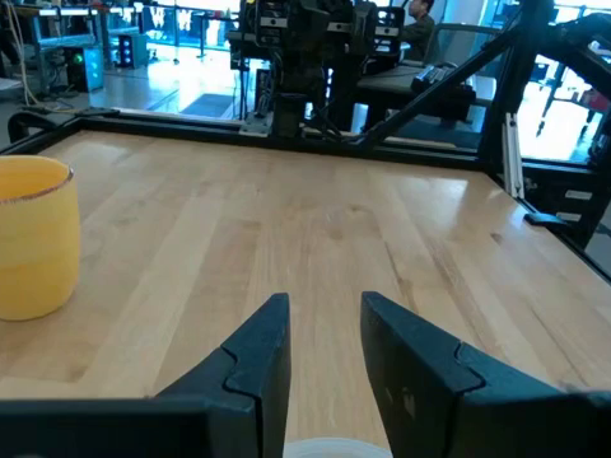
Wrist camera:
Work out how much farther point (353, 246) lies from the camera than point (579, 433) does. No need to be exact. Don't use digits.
four hundred nine millimetres
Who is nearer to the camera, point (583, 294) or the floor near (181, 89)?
point (583, 294)
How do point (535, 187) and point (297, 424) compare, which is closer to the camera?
point (297, 424)
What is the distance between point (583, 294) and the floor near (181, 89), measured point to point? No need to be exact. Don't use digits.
four thousand one hundred forty millimetres
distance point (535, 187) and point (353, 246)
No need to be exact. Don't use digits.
four hundred seventy-six millimetres
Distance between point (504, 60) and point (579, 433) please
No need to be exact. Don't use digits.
seven hundred fifty-two millimetres
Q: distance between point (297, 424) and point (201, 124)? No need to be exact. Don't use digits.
six hundred thirty millimetres
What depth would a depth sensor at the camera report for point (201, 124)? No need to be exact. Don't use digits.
seven hundred fifty-nine millimetres
